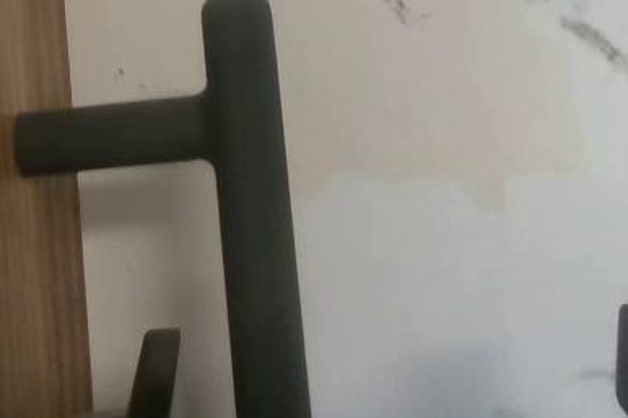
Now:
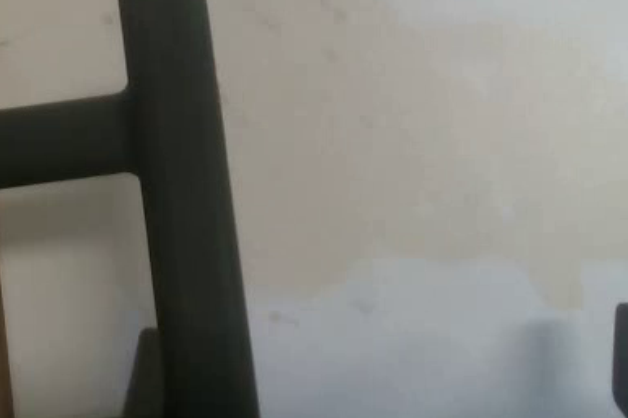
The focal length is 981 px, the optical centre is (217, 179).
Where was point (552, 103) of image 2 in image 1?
out of view
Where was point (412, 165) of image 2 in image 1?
out of view
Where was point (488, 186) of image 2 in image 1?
out of view
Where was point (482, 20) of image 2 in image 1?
out of view
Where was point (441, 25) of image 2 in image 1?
out of view
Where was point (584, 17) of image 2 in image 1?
out of view
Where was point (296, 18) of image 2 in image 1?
out of view
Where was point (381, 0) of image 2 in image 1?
out of view
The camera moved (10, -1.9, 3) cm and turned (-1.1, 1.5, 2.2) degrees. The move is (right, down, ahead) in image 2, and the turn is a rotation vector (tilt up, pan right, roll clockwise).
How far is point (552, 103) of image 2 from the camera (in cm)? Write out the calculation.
In image 1: out of view, so can't triangulate
Depth: about 22.5 cm
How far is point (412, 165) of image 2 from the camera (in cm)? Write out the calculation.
In image 1: out of view, so can't triangulate
Depth: about 22.6 cm
